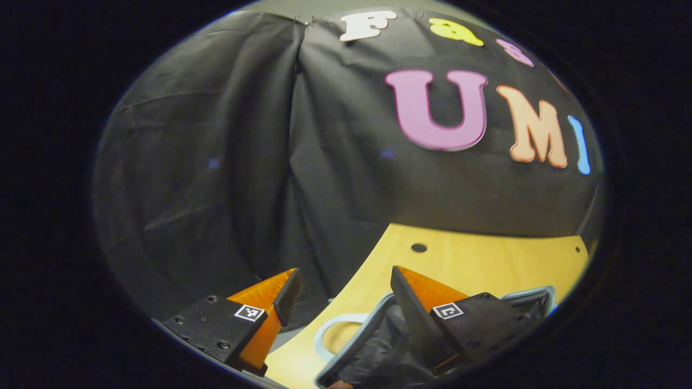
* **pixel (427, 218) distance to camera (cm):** 57.7
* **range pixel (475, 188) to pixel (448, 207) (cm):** 12.3
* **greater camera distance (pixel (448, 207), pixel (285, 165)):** pixel (285, 165)
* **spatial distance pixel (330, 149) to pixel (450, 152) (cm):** 41.5
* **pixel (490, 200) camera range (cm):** 42.8
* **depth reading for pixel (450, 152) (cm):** 43.4
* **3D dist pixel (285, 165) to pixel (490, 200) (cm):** 76.1
